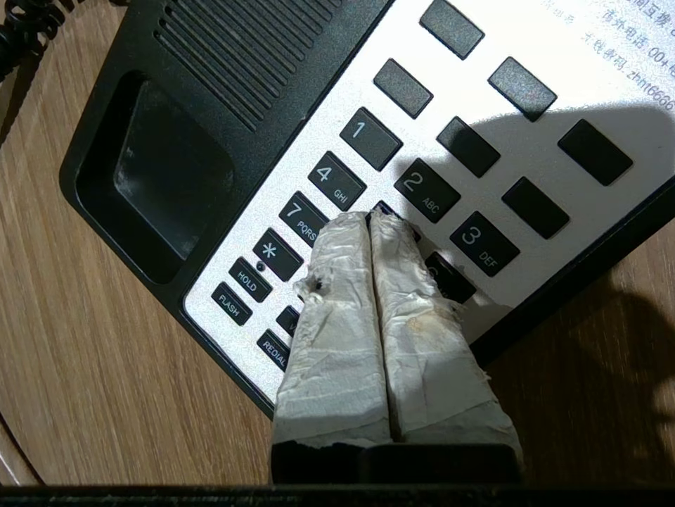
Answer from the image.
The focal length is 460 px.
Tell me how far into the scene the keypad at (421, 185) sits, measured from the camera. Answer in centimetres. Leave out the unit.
12.1
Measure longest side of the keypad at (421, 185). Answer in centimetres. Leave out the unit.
1.5
